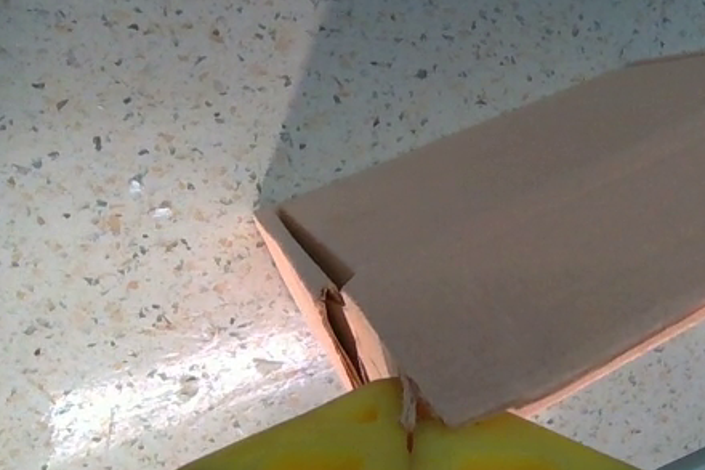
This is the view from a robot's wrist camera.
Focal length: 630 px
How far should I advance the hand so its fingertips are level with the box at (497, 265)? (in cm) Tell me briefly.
2 centimeters.
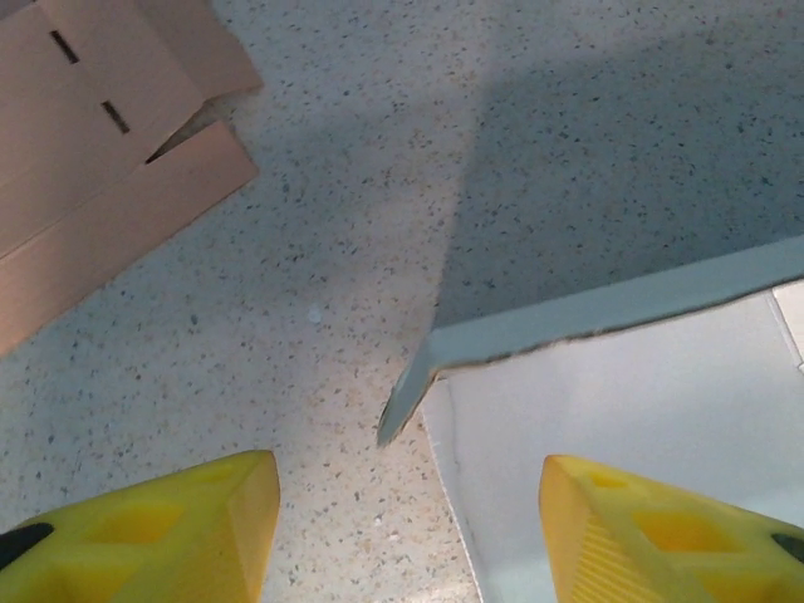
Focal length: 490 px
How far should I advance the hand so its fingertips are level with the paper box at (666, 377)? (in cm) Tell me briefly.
14 centimeters.
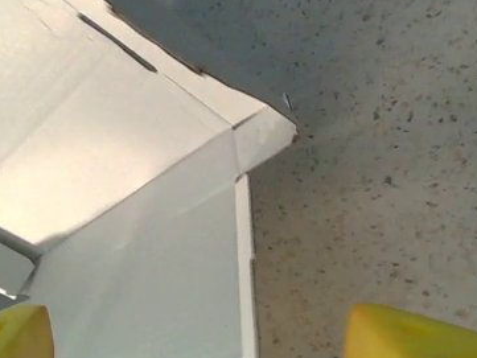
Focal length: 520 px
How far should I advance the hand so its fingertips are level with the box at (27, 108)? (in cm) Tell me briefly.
16 centimeters.
